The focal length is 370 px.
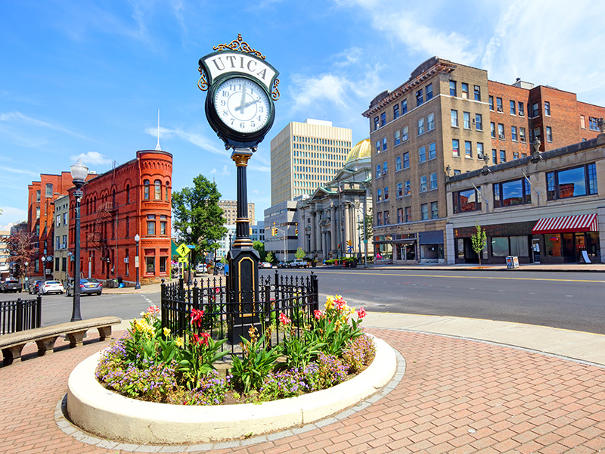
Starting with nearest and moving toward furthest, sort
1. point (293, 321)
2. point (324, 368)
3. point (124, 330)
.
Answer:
point (324, 368) → point (293, 321) → point (124, 330)

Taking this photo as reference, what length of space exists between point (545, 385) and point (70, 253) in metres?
57.1

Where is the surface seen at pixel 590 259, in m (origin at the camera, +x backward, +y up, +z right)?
(-30.85, -2.66, 23.20)

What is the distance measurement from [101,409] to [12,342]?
4.66 metres

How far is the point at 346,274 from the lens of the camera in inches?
1434

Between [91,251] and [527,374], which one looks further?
[91,251]

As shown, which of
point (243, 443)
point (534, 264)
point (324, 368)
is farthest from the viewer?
point (534, 264)

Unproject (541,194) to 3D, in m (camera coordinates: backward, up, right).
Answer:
(-34.03, 2.87, 21.29)

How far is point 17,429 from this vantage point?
4396mm

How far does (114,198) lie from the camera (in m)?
40.4

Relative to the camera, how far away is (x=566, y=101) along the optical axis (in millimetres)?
50987

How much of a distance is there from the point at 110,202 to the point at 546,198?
43.6 meters

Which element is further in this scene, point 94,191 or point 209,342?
point 94,191

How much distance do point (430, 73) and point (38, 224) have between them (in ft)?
228

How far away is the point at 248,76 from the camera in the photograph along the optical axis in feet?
23.4

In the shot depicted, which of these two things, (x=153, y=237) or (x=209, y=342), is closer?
(x=209, y=342)

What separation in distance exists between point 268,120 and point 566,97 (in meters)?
58.5

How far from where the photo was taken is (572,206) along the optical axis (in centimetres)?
3162

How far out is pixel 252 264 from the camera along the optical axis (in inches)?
257

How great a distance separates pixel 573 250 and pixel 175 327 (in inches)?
1445

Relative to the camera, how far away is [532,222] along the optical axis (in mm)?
34870

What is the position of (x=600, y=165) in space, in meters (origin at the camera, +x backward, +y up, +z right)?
(-29.77, 4.80, 23.14)

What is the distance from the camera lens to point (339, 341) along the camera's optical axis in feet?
17.9
